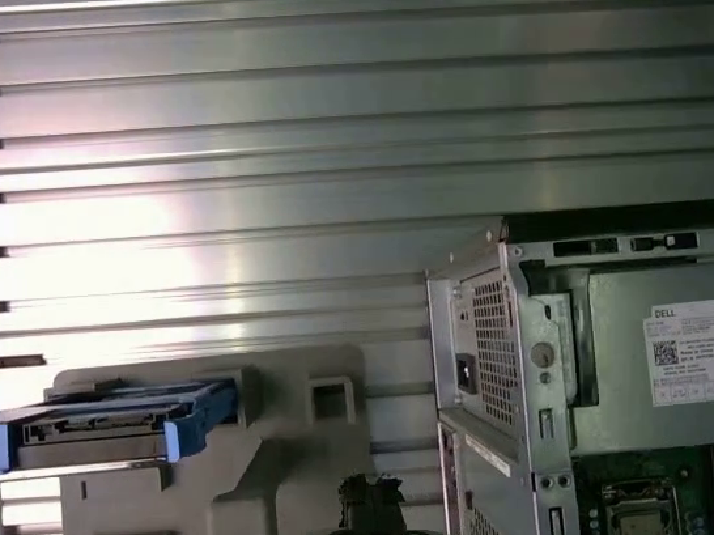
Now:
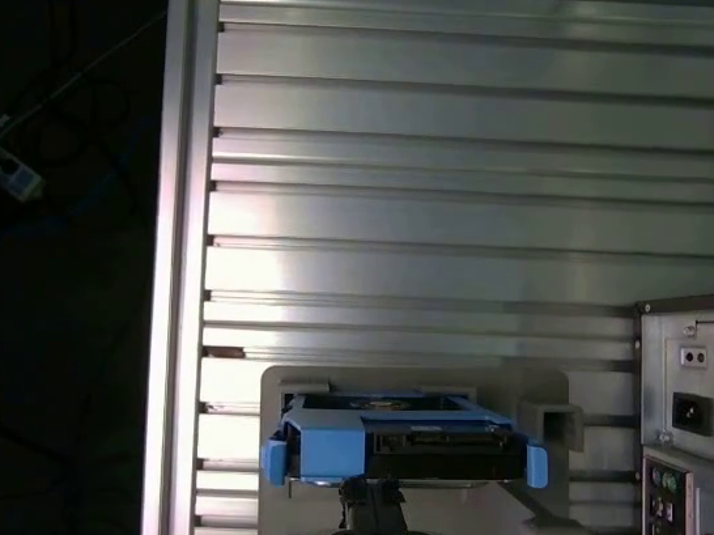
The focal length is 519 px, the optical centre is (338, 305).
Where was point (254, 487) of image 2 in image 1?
[56, 492]
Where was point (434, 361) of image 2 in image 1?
[227, 348]
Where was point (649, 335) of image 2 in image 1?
[435, 299]
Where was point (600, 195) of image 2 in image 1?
[381, 164]
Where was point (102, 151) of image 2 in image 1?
hidden
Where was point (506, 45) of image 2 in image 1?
[273, 25]
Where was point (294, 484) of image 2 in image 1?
[89, 483]
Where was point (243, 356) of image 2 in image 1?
[42, 363]
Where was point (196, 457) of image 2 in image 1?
hidden
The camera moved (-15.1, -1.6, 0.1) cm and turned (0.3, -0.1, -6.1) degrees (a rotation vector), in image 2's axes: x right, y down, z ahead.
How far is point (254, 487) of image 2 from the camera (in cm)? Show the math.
In image 1: (56, 492)
Lens distortion: small
Corrected for the turn = (56, 492) rotated by (-0.3, 0.1, 6.1) degrees = (38, 464)
Shift in x = 38 - 254 = -216 px
Pixels from centre = 38 - 338 = -300 px
Depth = (focal length * move right - pixels from centre * move ahead) / shift = (519 * (-15.1) - (-300) * 0.1) / (-216) = (-7836.9 - (-30)) / (-216) = -7806.9 / (-216) = 36.1 cm
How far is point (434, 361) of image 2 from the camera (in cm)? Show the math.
In image 1: (227, 348)
Lens distortion: small
Corrected for the turn = (227, 348) rotated by (-0.3, 0.1, 6.1) degrees = (224, 339)
Shift in x = 224 - 434 = -210 px
Pixels from centre = 224 - 338 = -114 px
Depth = (focal length * move right - pixels from centre * move ahead) / shift = (519 * (-15.1) - (-114) * 0.1) / (-210) = (-7836.9 - (-11.4)) / (-210) = -7825.5 / (-210) = 37.3 cm
